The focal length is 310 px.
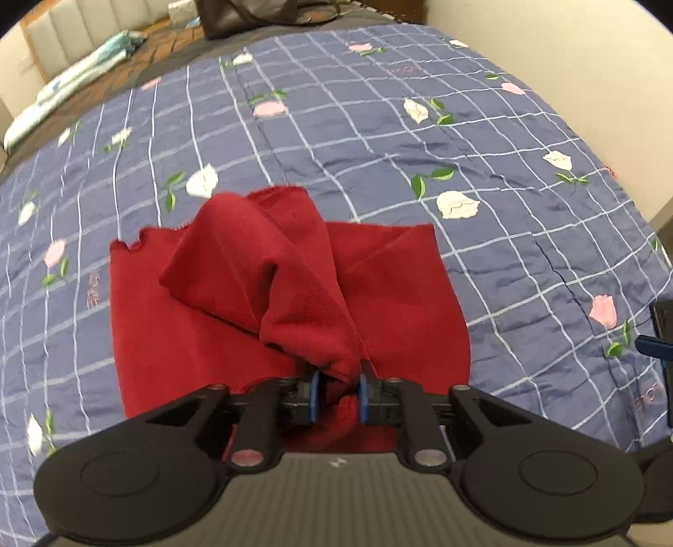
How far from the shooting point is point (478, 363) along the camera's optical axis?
236 millimetres

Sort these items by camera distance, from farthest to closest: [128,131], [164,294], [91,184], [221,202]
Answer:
[128,131] → [91,184] → [164,294] → [221,202]

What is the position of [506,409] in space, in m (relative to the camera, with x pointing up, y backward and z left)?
(-0.034, -0.076, -0.048)

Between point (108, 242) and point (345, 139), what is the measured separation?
319 millimetres

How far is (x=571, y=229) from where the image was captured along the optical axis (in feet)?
0.942

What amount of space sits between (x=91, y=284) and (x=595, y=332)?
1.832ft

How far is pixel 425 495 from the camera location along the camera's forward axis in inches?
1.87

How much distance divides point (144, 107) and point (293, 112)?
1.040ft

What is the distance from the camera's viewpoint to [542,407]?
0.703 feet

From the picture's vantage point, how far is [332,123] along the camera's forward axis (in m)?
0.357

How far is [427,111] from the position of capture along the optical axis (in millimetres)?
370

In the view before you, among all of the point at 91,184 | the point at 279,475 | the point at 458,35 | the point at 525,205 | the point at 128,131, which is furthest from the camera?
the point at 458,35

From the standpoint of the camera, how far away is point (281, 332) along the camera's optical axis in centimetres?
14.1

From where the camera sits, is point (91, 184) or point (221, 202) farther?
point (91, 184)

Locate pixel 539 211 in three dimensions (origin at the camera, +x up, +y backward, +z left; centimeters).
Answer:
(9.4, -30.1, -23.4)

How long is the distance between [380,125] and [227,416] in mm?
379

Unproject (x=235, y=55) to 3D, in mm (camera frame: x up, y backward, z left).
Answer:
(480, -471, 212)

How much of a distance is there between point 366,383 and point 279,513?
0.237 ft

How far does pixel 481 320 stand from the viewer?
251 mm

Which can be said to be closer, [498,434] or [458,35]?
[498,434]

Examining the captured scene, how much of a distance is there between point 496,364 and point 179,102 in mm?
582

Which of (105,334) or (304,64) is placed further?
(304,64)

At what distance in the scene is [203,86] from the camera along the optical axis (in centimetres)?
42.2
